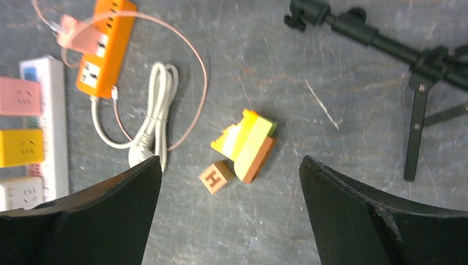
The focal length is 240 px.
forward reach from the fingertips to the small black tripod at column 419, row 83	3.5 inches
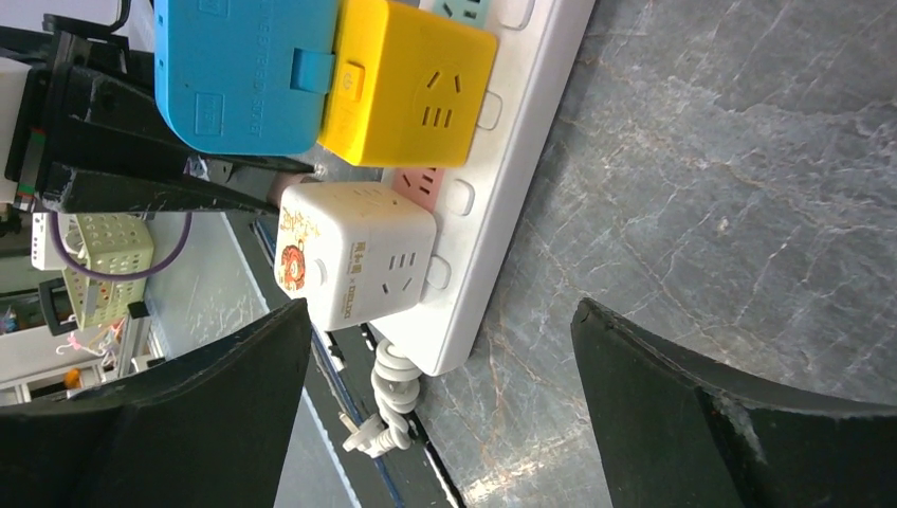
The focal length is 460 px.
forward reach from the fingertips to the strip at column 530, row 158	3.4 inches
